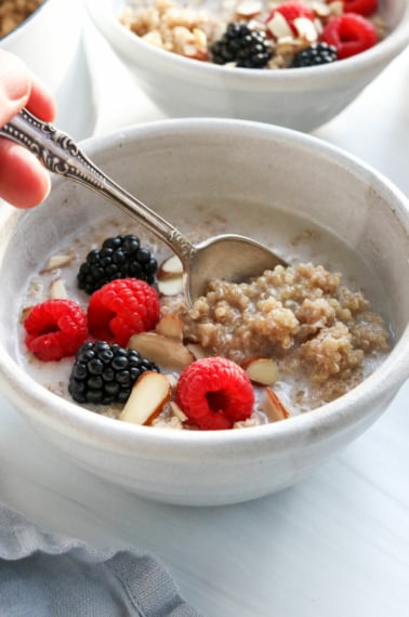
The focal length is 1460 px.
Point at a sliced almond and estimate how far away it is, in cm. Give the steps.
Location: (161, 350)
Opposite edges: (130, 338), (192, 362)
Span in pixels = sqrt((192 - 130)^2 + (362 - 338)^2) = 66 px
True span ≈ 2.0 cm
Distance from the camera = focal length * true span / span in pixels = 1460 * 2.0 / 66 = 44.2 cm
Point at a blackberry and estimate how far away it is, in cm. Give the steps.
Location: (106, 372)
Opposite edges: (68, 383), (154, 363)
Span in pixels = sqrt((154 - 68)^2 + (383 - 363)^2) = 88 px
True span ≈ 2.6 cm
Distance from the camera = focal length * true span / span in pixels = 1460 * 2.6 / 88 = 43.1 cm
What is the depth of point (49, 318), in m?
0.45
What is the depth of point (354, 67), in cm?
52.1
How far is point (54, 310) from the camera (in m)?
0.45
